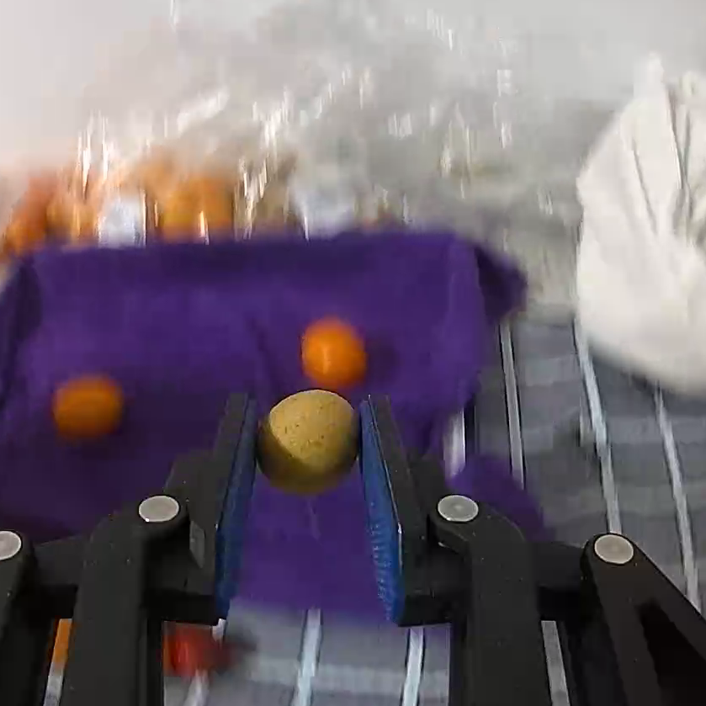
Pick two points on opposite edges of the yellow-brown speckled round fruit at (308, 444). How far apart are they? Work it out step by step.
True size ≈ 2.4 cm
Endpoints: (308, 390), (308, 495)
Size in the image = 495 - 390 = 105 px
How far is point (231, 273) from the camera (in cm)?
34.2
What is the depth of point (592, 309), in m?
0.246
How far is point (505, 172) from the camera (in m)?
0.361
